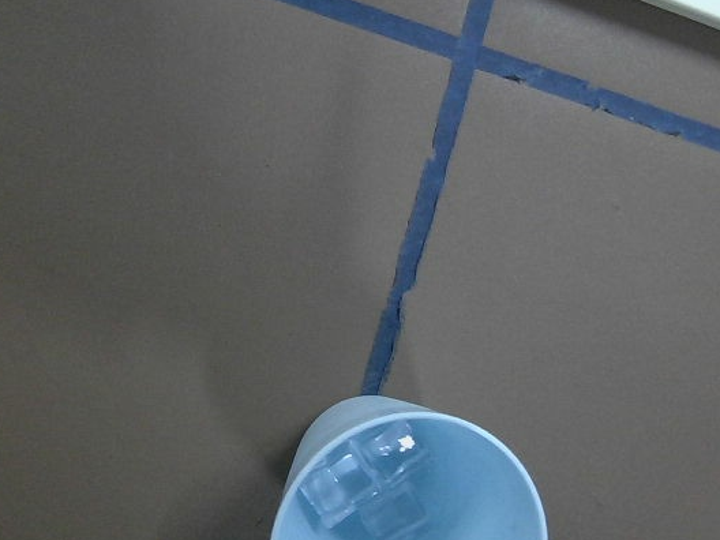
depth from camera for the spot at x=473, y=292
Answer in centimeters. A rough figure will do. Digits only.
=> 26
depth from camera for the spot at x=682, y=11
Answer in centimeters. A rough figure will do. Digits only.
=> 27
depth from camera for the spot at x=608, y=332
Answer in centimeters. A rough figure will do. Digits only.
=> 27
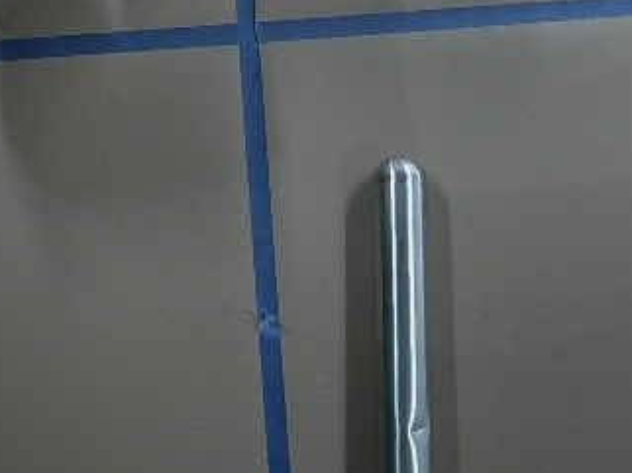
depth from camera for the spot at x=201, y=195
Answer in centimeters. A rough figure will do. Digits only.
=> 42
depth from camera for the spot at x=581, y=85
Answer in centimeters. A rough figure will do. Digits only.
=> 42
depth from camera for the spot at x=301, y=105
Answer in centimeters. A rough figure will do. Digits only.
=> 42
